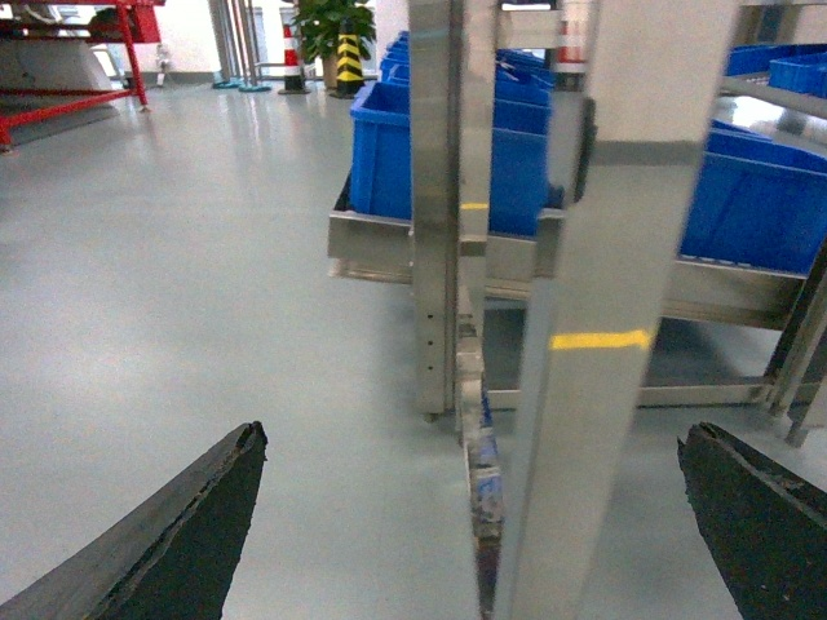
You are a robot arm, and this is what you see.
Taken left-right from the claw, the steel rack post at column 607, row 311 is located 2 in right.
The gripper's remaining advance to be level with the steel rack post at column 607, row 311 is 3 in.
